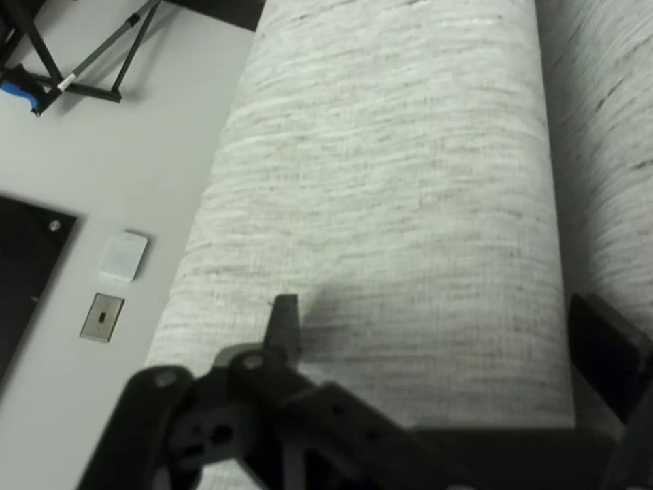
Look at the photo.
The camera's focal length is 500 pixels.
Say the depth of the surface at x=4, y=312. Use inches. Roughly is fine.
approx. 59 in

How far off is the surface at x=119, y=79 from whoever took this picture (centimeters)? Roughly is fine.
approx. 189 cm

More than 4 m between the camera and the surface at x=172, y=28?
no

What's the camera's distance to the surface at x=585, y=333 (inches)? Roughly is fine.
approx. 6 in

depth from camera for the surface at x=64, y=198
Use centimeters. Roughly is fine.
approx. 170 cm

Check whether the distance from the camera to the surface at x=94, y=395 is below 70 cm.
no

